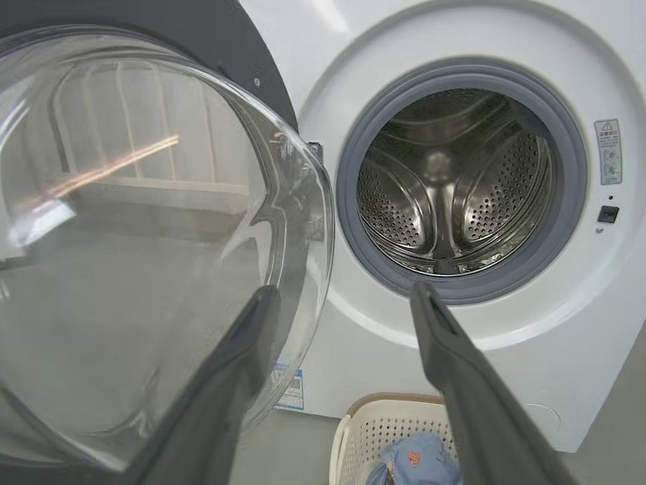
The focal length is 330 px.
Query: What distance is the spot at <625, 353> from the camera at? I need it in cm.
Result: approximately 42.7 cm
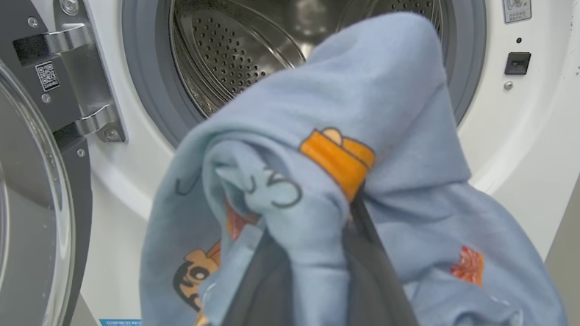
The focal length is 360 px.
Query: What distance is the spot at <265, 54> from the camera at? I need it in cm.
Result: approximately 61.8 cm
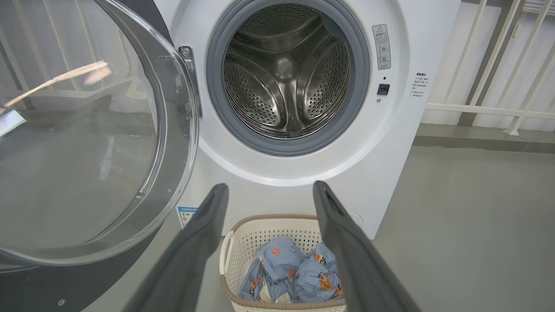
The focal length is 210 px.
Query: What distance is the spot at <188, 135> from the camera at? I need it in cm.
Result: approximately 30.5 cm
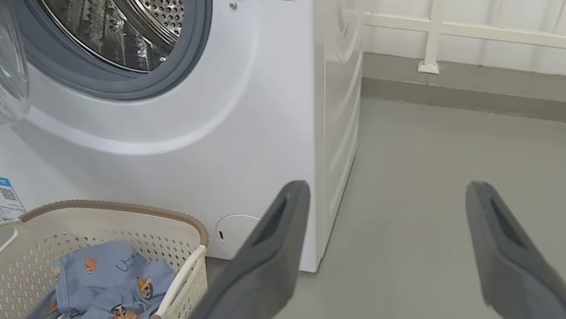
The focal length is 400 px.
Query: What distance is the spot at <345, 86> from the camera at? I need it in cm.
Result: approximately 65.0 cm
